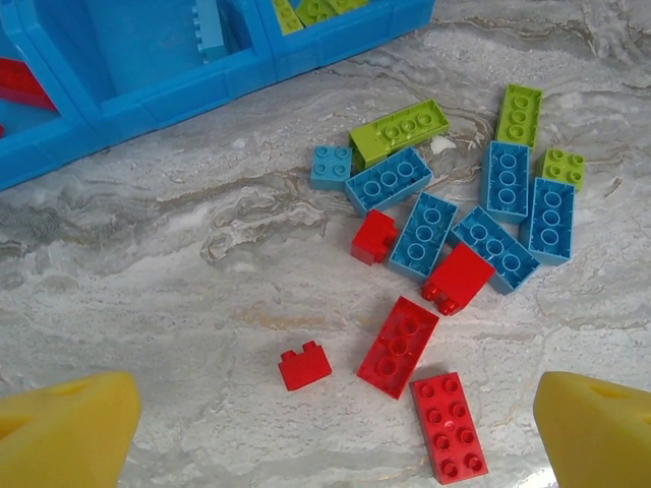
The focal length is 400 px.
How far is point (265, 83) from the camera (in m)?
0.349
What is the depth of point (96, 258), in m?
0.323
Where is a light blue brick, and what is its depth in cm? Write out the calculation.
Location: (209, 25)
Edge pixels: (195, 31), (222, 27)
Apparent span = √((222 − 195)² + (31 − 27)²) = 27 px
Real span ≈ 2.6 cm
Depth = focal length × real span / apparent span = 400 × 2.6 / 27 = 38.5 cm
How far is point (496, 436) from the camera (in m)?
0.274
